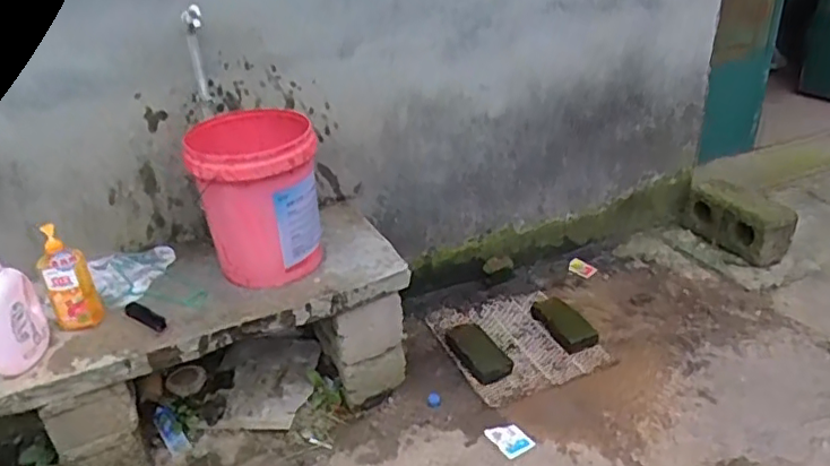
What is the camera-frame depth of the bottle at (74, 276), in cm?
152.8
